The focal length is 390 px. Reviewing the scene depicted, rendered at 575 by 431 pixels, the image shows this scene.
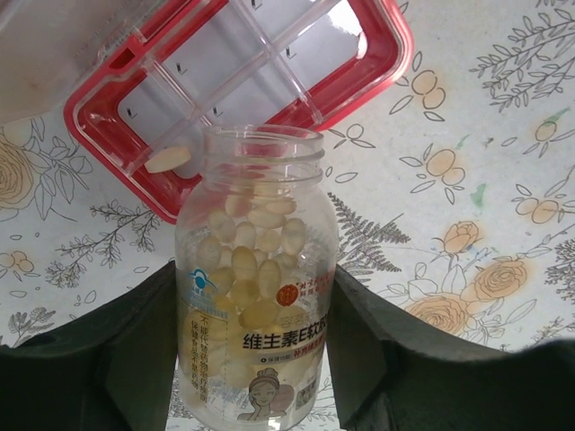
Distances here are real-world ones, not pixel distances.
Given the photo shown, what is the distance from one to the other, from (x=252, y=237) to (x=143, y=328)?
0.034 m

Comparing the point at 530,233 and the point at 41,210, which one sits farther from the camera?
the point at 530,233

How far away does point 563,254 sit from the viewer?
20.5 cm

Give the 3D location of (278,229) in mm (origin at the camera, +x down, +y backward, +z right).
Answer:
(4, -98, -2)

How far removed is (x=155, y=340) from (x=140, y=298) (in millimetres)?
12

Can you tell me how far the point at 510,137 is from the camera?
0.169 metres

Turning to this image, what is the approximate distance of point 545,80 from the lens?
15.7cm

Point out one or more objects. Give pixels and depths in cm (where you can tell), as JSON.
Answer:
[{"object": "red-pink compartment box", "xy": [379, 67], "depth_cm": 13.8}, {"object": "clear yellowish bottle", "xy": [258, 297]}]

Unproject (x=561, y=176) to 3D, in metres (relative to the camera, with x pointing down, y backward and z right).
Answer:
(-0.017, -0.181, 0.122)

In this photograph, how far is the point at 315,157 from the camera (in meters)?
0.102

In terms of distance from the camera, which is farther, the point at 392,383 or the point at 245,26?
the point at 245,26

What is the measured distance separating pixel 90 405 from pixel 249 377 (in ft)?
0.172

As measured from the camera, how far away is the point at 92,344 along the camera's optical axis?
0.066 meters

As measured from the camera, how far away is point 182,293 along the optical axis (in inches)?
4.34

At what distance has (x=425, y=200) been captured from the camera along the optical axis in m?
0.183

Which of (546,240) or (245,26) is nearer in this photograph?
(245,26)

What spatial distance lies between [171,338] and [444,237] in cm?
14.0

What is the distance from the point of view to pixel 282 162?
3.74 inches
